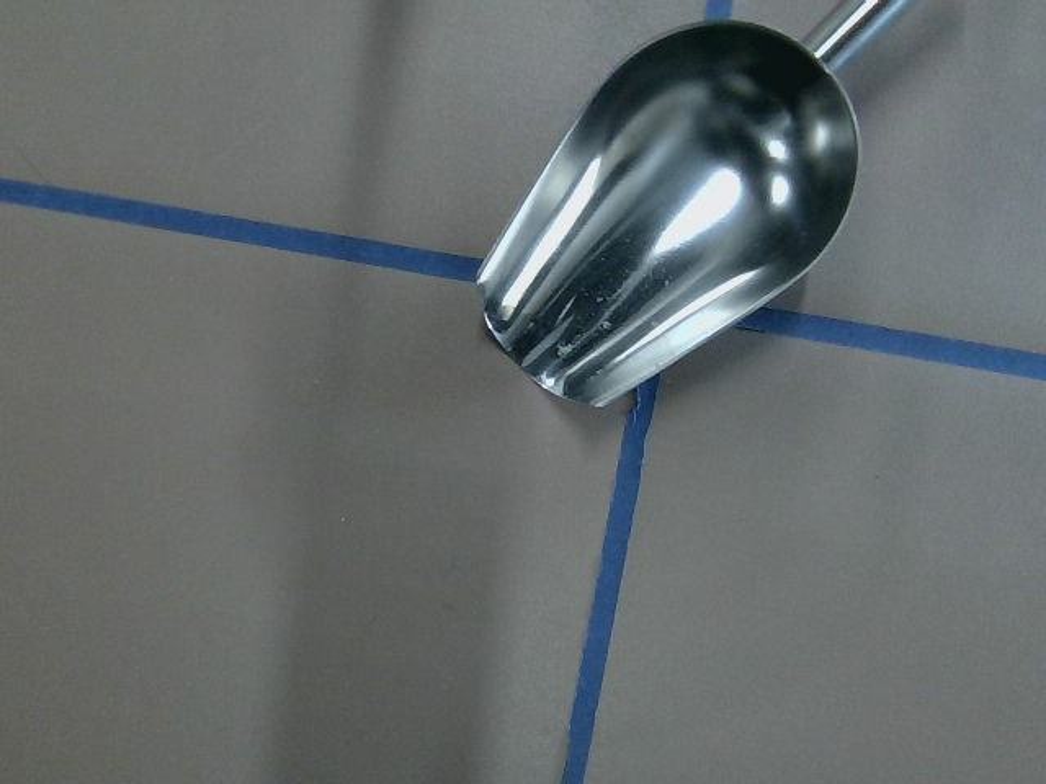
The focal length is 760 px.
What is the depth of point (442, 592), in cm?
31.8
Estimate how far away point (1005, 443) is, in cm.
30.1
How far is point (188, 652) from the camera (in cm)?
32.6
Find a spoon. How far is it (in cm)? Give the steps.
Location: (695, 188)
Opposite edges: (592, 100), (815, 259)
Apparent size = sqrt((815 - 592)**2 + (259 - 100)**2) = 274 px
True size ~ 10.0 cm
Depth = focal length * true size / apparent size = 760 * 10.0 / 274 = 27.7 cm
